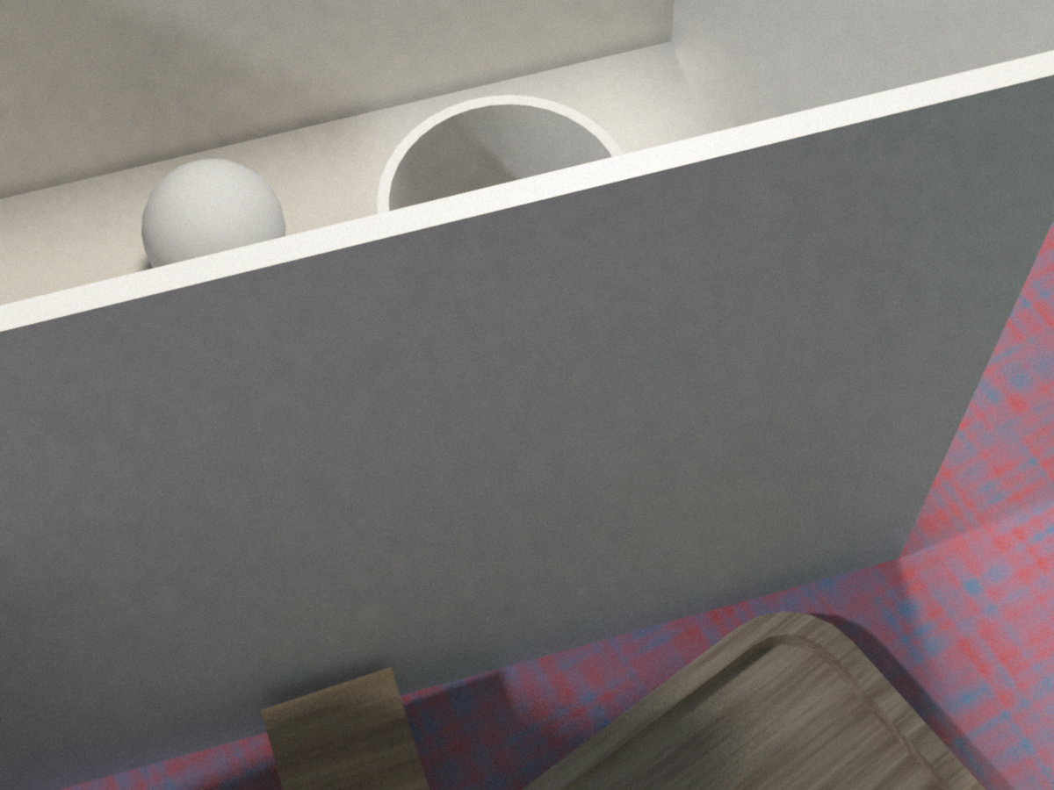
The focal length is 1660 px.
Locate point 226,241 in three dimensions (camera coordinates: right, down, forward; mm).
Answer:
(-87, -44, 483)

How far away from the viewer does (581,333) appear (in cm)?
31.0

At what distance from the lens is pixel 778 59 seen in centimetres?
45.0

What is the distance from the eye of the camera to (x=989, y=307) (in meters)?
0.348

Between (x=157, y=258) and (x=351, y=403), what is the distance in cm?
20.0

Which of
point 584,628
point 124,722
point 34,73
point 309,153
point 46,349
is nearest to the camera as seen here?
point 46,349

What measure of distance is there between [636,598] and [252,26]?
8.13 inches

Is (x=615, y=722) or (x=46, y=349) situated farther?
(x=615, y=722)

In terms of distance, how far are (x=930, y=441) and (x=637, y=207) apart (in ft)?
0.506

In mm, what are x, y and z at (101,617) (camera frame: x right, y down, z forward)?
(-92, 48, 360)

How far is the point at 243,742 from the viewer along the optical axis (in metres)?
0.452

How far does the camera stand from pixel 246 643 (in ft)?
1.296

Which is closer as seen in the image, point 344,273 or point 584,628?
point 344,273

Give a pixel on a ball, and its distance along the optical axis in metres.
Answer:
(208, 211), 0.481 metres

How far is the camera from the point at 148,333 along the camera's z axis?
270 millimetres

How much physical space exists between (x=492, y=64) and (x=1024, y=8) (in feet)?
0.872

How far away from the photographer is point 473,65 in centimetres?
54.2

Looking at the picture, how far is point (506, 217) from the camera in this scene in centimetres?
27.0
